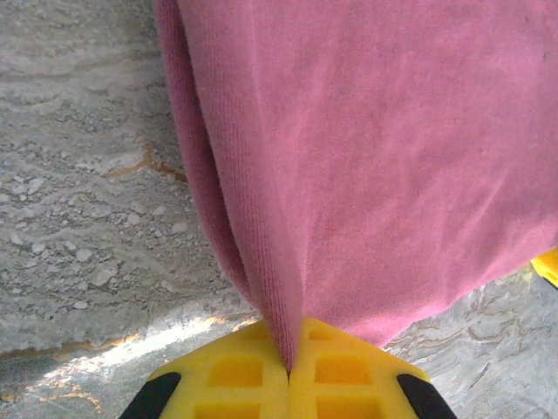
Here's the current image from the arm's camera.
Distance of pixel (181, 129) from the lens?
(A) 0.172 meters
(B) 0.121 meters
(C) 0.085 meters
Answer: C
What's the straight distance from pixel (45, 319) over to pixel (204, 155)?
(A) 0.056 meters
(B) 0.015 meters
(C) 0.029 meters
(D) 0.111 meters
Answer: A
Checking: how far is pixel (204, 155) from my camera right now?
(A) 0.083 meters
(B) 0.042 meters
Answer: A
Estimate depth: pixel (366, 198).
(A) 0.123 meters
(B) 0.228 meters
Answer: A
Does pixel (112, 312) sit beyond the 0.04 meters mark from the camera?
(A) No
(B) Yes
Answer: B
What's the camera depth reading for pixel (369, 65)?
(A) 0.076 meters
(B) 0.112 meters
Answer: B
